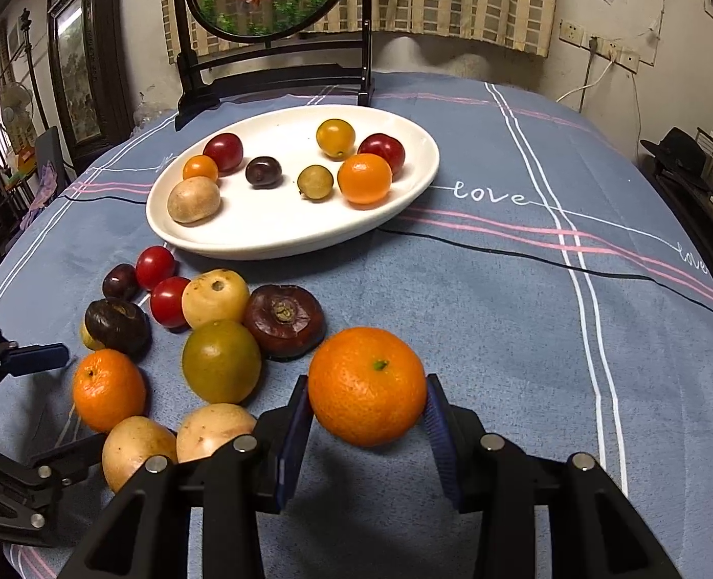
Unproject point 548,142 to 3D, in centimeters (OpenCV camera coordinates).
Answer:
(24.3, -19.3, 31.7)

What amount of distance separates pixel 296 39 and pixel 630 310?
3.781 feet

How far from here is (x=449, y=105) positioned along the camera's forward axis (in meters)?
0.399

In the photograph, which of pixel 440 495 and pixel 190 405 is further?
pixel 190 405

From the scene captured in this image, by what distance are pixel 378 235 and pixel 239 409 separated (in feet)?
0.476

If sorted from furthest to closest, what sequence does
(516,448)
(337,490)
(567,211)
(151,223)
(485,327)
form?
(567,211) > (151,223) > (485,327) > (337,490) > (516,448)

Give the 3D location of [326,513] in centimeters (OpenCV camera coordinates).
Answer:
(-1.4, 9.2, 10.6)

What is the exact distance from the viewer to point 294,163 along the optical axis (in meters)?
0.287

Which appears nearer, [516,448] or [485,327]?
[516,448]

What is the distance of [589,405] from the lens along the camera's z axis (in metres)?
0.125

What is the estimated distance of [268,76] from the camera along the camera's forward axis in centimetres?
45.5

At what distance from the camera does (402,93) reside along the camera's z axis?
0.449 metres

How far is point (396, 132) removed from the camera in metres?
0.287

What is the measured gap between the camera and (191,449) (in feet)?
0.331

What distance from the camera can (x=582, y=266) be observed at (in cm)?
18.3

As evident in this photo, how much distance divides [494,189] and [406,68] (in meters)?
0.969

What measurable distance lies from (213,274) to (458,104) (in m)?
0.432

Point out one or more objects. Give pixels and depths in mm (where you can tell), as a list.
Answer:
- mandarin [368,384]: 97 mm
- plate [416,184]
